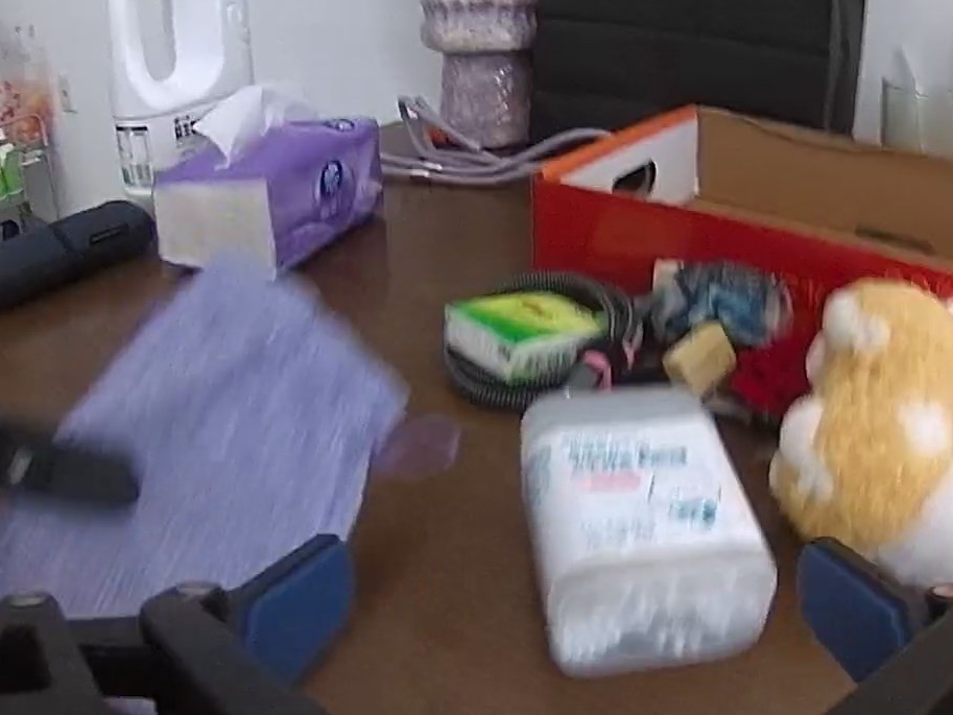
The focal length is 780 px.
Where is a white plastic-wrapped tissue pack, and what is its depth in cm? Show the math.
Location: (640, 529)
Endpoints: (533, 544), (751, 508)
Size in the image = √((751 - 533)² + (544 - 508)²) = 221 px
Physical size ≈ 6.2 cm
Distance from the camera = focal length × physical size / size in the image = 780 × 6.2 / 221 = 21.9 cm
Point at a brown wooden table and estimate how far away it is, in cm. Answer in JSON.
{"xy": [422, 662], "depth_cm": 21.0}
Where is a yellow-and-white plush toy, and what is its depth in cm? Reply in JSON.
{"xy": [901, 433], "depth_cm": 21.7}
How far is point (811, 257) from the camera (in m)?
0.320
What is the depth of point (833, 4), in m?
0.468
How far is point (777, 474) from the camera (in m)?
0.231
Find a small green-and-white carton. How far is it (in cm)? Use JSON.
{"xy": [525, 324], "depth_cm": 33.5}
